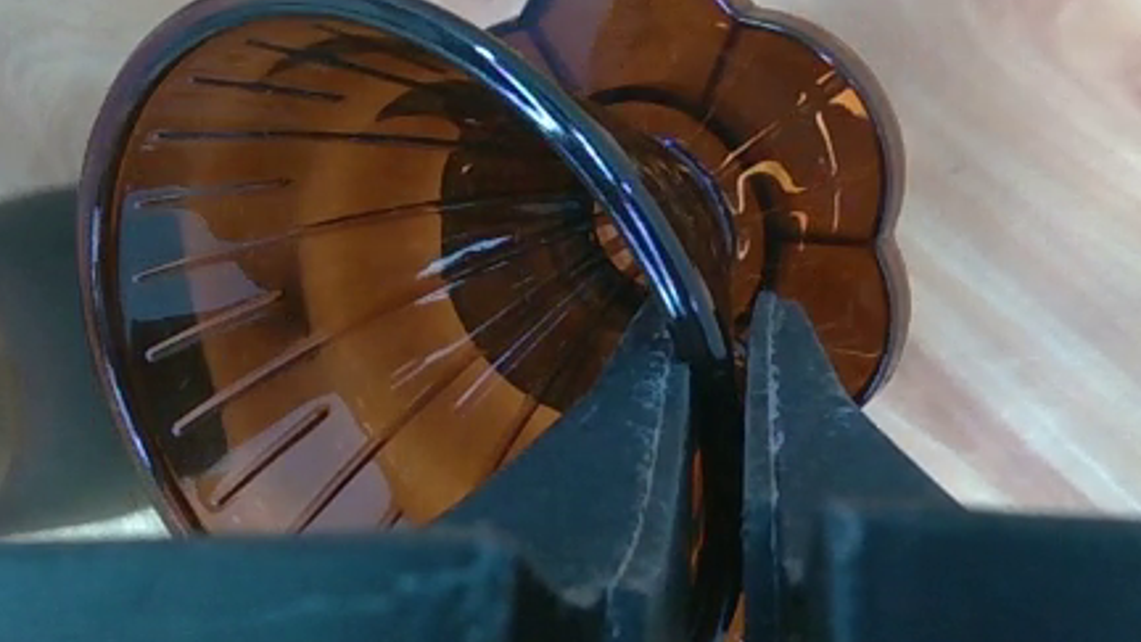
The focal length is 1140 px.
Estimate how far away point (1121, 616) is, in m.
0.032
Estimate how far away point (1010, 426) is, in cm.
27.4
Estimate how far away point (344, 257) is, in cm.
17.6
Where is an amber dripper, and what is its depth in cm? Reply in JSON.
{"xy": [397, 194], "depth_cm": 17.8}
